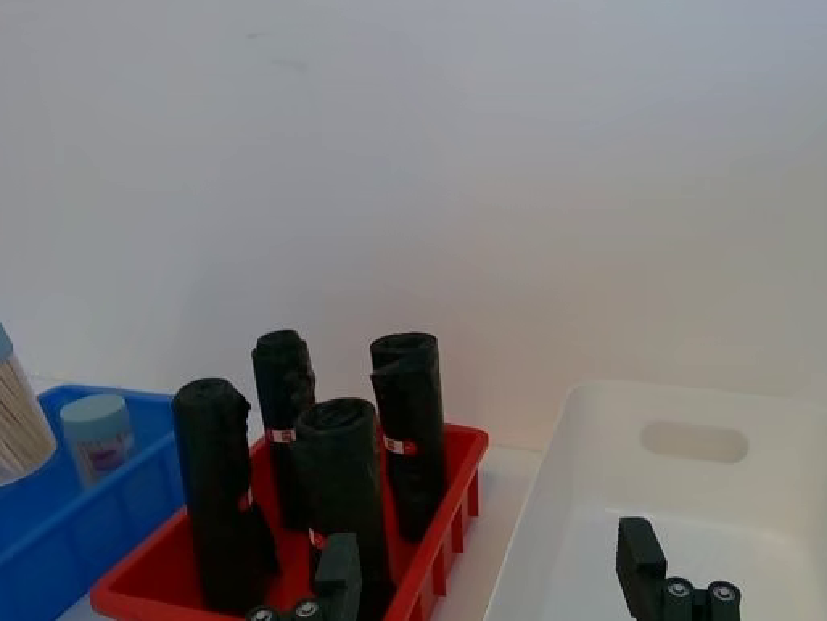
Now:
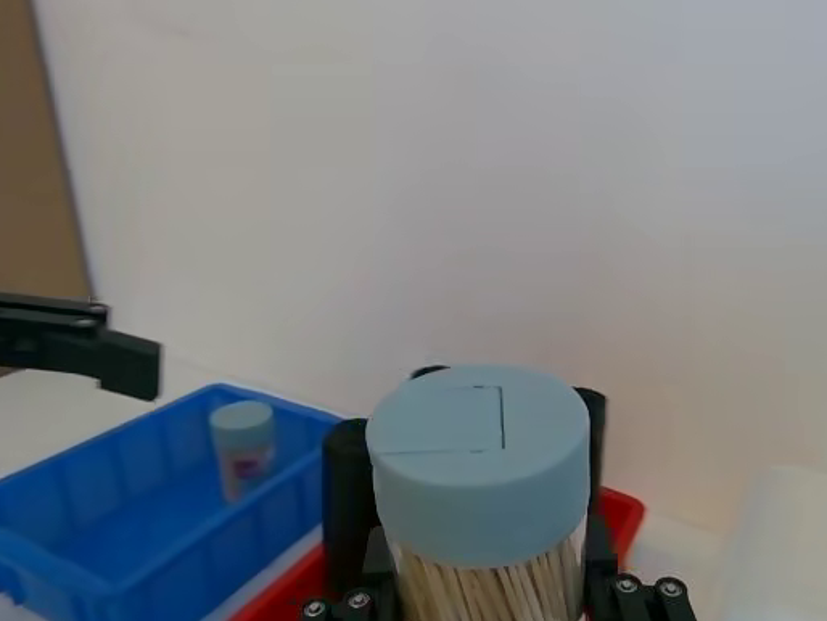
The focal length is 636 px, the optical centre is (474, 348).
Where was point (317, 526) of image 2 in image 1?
[182, 500]
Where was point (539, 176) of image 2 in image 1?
[363, 150]
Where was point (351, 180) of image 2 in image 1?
[183, 168]
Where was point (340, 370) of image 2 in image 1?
[195, 359]
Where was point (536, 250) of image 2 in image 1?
[369, 219]
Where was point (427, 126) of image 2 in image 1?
[252, 110]
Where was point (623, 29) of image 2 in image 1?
[420, 12]
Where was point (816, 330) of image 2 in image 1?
[612, 265]
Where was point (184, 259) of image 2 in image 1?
[10, 265]
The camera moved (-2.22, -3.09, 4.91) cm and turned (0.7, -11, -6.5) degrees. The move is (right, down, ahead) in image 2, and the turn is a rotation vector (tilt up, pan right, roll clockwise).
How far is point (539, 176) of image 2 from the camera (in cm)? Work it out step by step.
Same point in image 1: (363, 150)
Lens distortion: small
Corrected for the turn = (363, 150) rotated by (-0.7, 11, 6.5) degrees = (508, 156)
Disparity in x = 508 − 539 = -31 px
Pixels from centre = 508 − 474 = 34 px
Depth = (focal length × move right − pixels from centre × move ahead) / disparity = (636 × (-2.22) − 34 × 4.91) / (-31) = (-1411.92 − 166.94) / (-31) = -1578.86 / (-31) = 50.9 cm
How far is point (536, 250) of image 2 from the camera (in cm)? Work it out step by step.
Same point in image 1: (369, 219)
Lens distortion: small
Corrected for the turn = (369, 219) rotated by (-0.7, 11, 6.5) degrees = (506, 224)
Disparity in x = 506 − 536 = -30 px
Pixels from centre = 506 − 474 = 32 px
Depth = (focal length × move right − pixels from centre × move ahead) / disparity = (636 × (-2.22) − 32 × 4.91) / (-30) = (-1411.92 − 157.12) / (-30) = -1569.04 / (-30) = 52.3 cm
